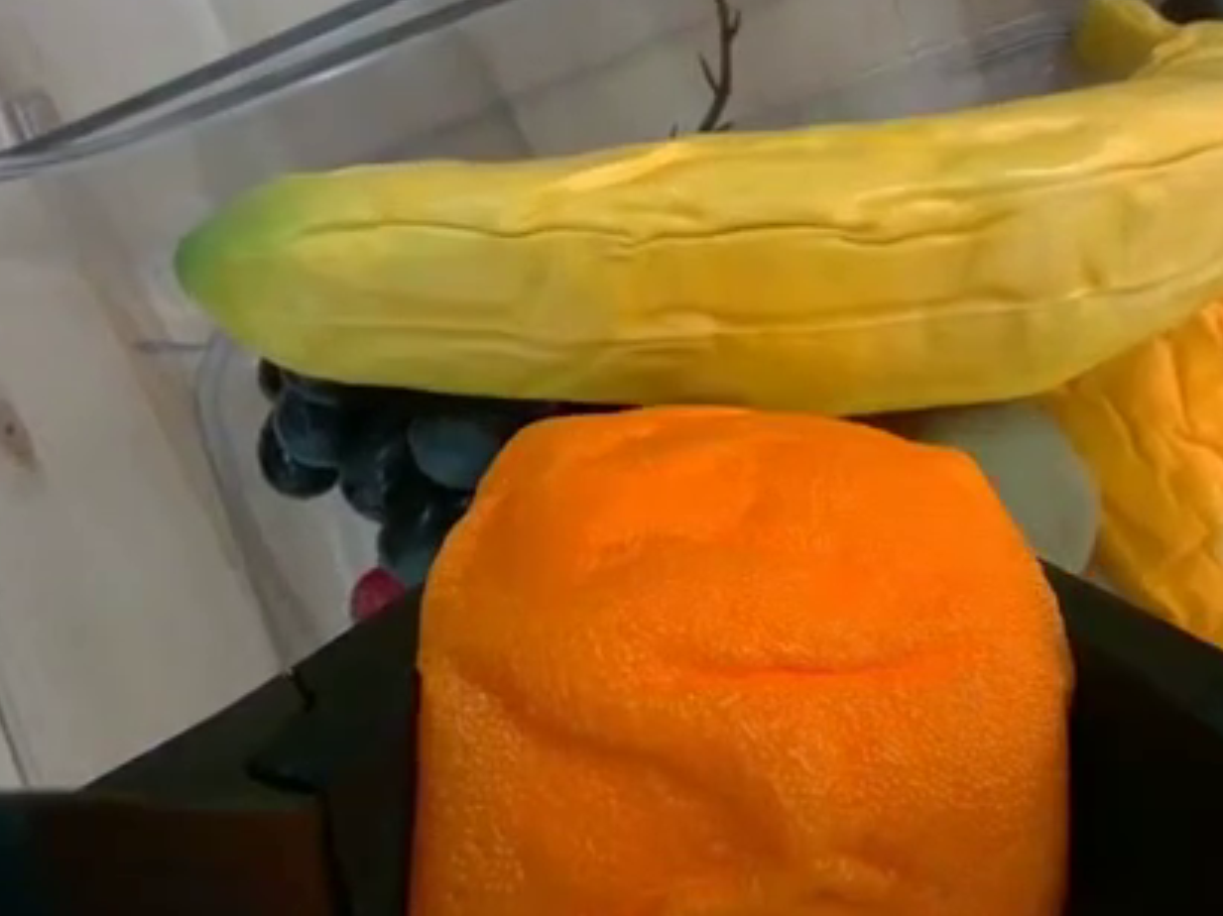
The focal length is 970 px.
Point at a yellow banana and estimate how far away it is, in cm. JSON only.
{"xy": [754, 245], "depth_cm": 12.5}
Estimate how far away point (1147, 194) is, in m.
0.132
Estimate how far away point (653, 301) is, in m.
0.127
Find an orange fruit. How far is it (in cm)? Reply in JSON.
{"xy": [739, 709], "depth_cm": 7.5}
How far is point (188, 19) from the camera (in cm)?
22.3
